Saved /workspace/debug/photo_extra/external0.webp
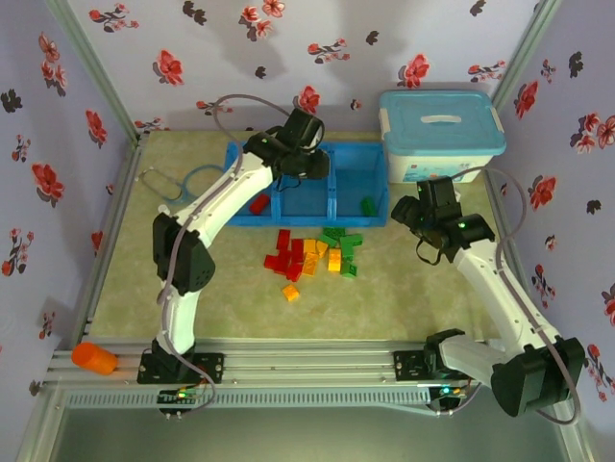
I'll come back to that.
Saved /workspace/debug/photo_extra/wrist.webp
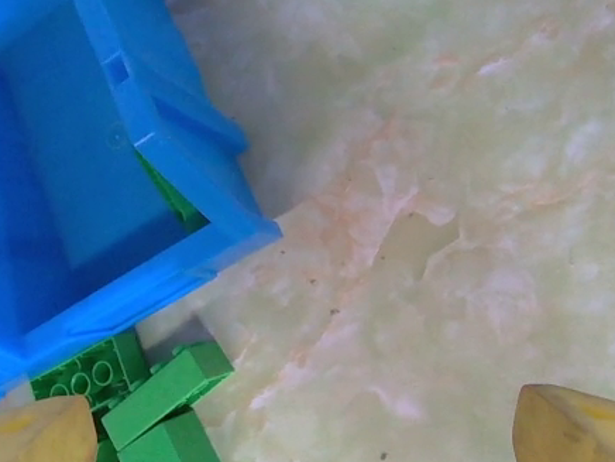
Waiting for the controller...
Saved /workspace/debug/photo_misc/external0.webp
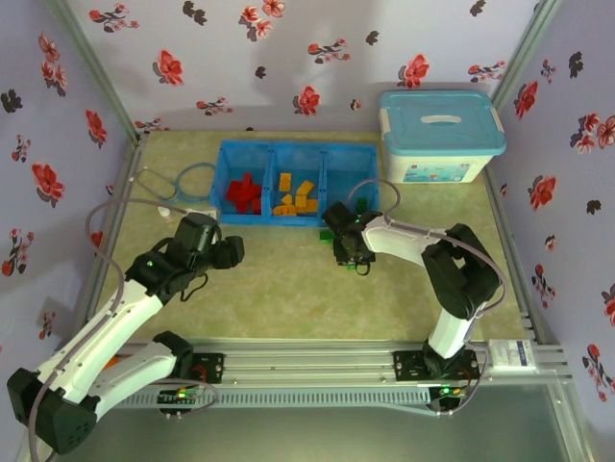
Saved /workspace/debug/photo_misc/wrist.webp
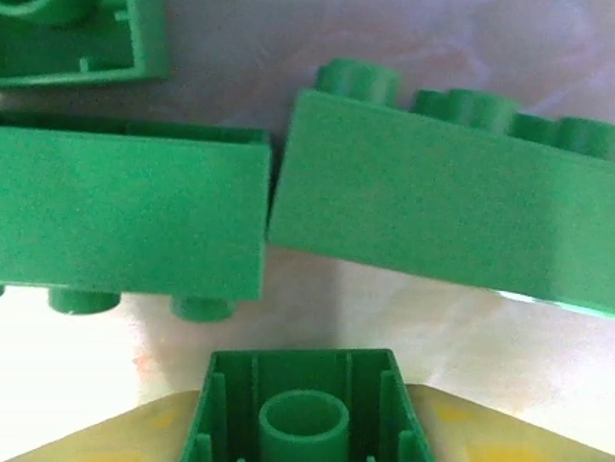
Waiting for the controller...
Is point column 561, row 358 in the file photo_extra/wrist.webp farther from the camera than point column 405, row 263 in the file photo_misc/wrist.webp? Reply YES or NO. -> YES
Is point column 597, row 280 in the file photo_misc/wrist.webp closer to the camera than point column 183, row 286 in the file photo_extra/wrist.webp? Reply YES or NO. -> YES
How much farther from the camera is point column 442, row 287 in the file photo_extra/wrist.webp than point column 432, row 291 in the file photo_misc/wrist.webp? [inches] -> 6.5 inches
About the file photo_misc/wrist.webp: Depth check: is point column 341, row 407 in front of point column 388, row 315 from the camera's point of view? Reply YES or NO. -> YES
